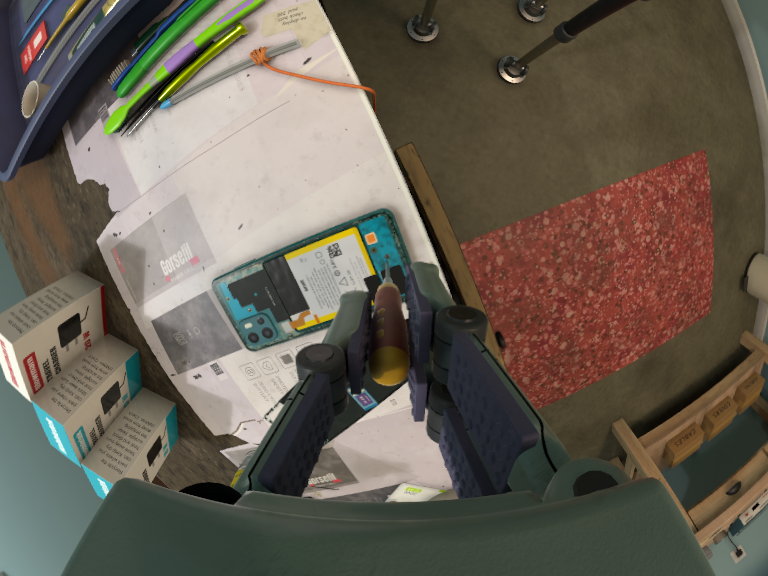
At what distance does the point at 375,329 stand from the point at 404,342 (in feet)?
0.045

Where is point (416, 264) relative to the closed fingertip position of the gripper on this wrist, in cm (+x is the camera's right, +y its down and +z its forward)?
(1.1, -2.6, 0.0)

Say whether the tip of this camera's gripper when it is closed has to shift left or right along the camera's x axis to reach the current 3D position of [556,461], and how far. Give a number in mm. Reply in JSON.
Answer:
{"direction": "right", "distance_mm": 28}

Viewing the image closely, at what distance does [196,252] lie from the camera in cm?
25.1

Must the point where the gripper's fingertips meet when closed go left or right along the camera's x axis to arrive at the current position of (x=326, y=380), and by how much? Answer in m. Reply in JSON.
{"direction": "left", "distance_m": 0.017}

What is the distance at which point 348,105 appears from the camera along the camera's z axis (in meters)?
0.210

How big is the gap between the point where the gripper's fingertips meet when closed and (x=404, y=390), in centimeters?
19.0

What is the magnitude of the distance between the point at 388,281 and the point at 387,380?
0.266 ft

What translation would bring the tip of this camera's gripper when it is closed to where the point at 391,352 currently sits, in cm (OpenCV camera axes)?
(0.1, 0.6, -2.0)

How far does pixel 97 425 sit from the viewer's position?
22.1cm

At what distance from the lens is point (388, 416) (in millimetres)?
313

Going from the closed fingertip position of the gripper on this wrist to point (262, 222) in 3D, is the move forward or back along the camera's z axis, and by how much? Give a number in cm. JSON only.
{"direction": "forward", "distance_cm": 11.3}

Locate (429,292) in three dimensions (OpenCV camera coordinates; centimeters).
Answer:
(1.5, 0.1, 10.5)

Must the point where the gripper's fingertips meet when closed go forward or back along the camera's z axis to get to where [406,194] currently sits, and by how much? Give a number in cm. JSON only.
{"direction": "forward", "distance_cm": 10.5}

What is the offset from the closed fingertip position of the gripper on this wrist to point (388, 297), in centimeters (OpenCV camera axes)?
(0.0, -1.2, 2.3)

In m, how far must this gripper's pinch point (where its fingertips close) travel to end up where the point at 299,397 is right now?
0.058

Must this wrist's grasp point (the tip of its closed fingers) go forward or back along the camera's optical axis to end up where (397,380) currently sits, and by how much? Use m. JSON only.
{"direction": "back", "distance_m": 0.019}

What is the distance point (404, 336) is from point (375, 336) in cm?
1.1

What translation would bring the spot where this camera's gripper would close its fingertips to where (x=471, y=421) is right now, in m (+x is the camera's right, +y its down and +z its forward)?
(0.018, 0.015, -0.059)

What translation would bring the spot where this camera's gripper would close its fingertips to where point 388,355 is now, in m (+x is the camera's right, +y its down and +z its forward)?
(0.000, 0.006, -0.021)
